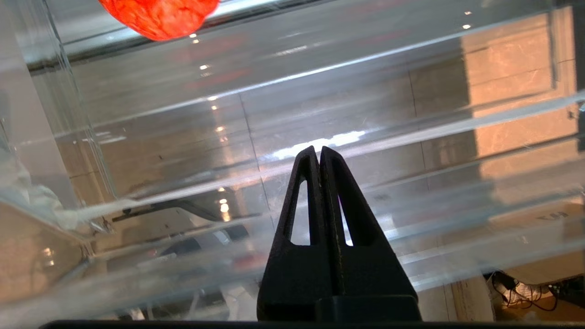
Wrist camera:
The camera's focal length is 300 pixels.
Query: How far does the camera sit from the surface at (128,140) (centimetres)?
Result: It's roughly 20.5 centimetres from the lens.
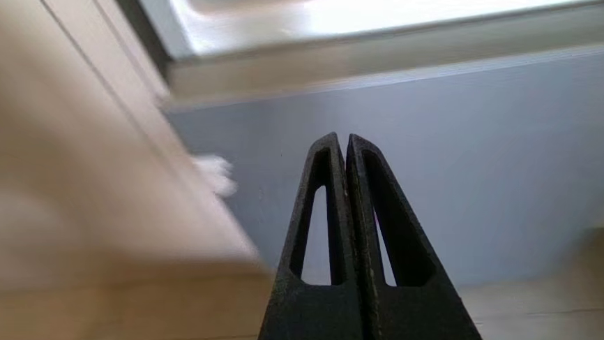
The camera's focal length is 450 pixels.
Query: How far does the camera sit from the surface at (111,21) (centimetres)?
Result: It's roughly 47.7 centimetres from the lens.
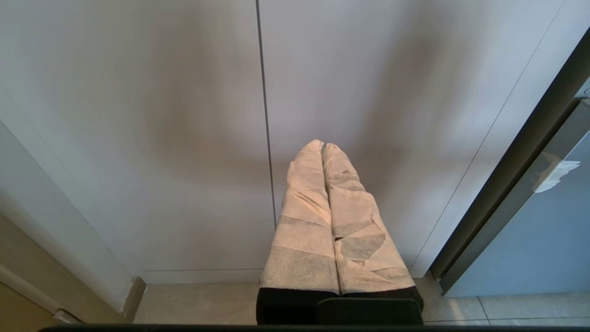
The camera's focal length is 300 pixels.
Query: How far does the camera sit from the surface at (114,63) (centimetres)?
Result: It's roughly 46.6 centimetres from the lens.
